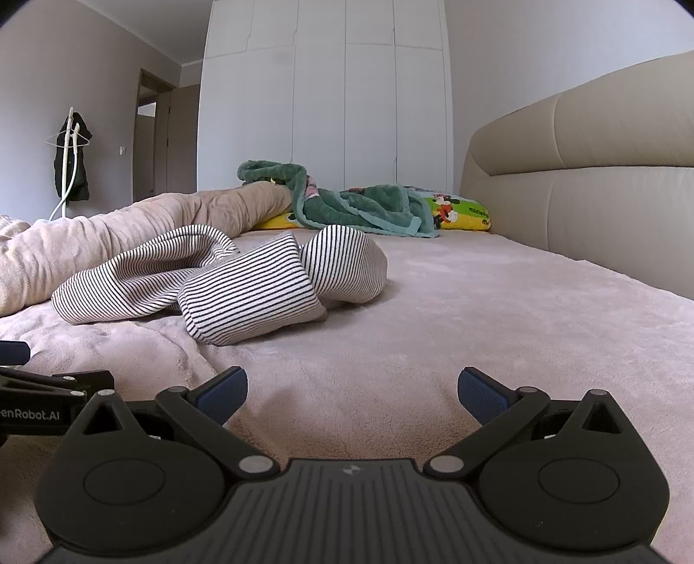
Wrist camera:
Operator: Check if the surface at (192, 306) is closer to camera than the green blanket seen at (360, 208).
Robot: yes
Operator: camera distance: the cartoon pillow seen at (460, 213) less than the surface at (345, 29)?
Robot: yes
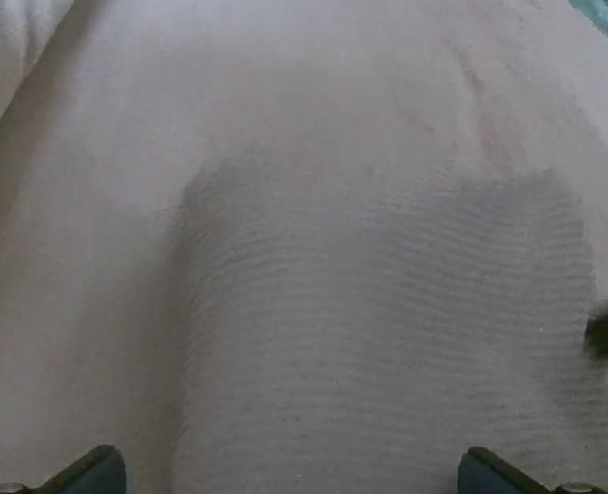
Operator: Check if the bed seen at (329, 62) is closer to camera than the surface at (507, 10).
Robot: yes
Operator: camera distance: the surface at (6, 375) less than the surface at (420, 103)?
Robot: yes
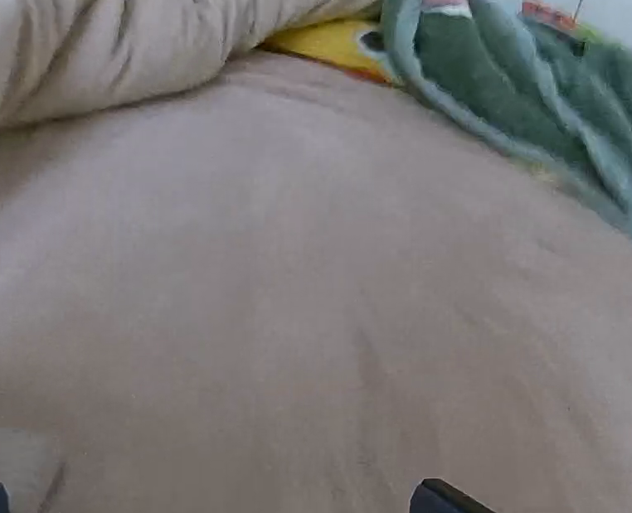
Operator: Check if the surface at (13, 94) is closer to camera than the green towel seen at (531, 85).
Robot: yes
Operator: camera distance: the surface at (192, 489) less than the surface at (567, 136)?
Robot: yes
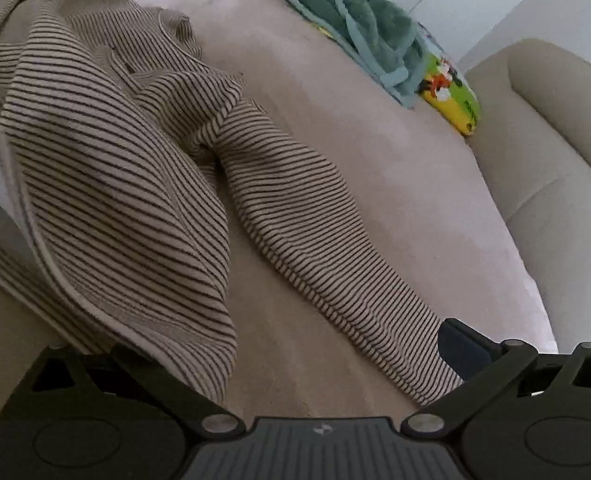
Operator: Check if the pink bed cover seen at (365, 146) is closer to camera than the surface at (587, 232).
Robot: yes
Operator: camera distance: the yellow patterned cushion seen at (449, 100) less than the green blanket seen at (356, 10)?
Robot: no
